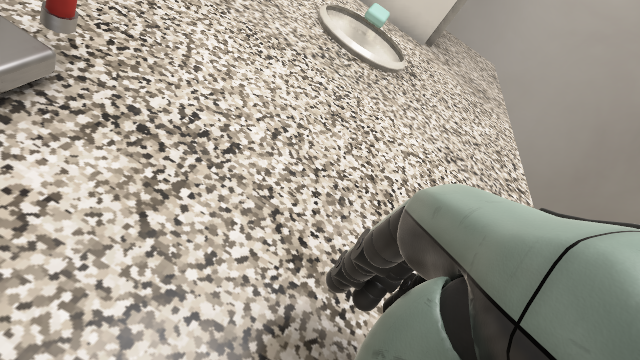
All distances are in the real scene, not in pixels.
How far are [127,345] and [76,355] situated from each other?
1.9 centimetres

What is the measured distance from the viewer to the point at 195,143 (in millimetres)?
283

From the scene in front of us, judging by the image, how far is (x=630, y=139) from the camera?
129.4 cm

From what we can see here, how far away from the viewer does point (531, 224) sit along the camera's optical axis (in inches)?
3.19

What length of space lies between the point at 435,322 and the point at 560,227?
0.030 metres

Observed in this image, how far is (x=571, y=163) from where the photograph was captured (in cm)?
138.3

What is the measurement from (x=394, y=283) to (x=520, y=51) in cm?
126.7

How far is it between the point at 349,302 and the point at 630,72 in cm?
135.1

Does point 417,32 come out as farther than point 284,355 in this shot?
Yes

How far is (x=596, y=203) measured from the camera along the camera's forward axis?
1.432 meters

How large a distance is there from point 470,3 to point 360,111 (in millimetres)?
972

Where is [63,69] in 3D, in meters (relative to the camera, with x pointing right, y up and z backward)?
(-0.166, 0.072, -0.267)

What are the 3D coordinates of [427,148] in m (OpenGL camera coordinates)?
(0.124, 0.036, -0.476)

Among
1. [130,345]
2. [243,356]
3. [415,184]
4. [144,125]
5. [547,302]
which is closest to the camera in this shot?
[547,302]

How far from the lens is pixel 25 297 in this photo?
0.555 feet

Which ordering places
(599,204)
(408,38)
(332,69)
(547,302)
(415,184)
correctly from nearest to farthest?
(547,302) → (415,184) → (332,69) → (408,38) → (599,204)

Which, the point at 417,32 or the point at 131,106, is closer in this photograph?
the point at 131,106

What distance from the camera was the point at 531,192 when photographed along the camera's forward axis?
4.838 ft

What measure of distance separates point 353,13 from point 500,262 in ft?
2.136

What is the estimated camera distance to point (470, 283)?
0.081m

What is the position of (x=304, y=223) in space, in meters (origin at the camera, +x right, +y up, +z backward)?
(-0.011, -0.030, -0.285)

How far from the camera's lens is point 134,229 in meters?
0.215

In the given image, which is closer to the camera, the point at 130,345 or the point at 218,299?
the point at 130,345
